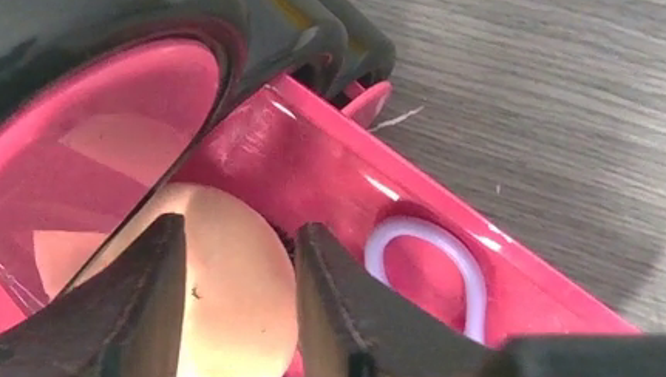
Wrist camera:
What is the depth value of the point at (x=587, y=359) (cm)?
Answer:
about 3.6 centimetres
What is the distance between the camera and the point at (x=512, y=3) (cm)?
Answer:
about 21.8 centimetres
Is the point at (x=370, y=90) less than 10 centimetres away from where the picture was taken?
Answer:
no
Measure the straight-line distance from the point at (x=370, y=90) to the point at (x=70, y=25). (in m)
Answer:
about 0.128 metres
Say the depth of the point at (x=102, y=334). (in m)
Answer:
about 0.080 metres
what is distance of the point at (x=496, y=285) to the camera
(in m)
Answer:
about 0.165 metres
